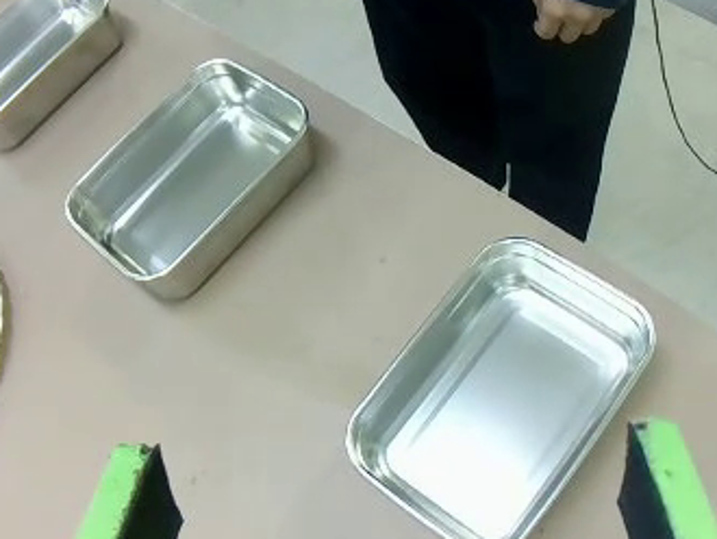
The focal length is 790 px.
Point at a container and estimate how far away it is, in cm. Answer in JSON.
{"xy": [494, 403], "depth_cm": 50.4}
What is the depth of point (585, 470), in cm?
47.8
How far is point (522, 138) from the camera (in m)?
1.055
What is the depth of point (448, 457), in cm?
49.3
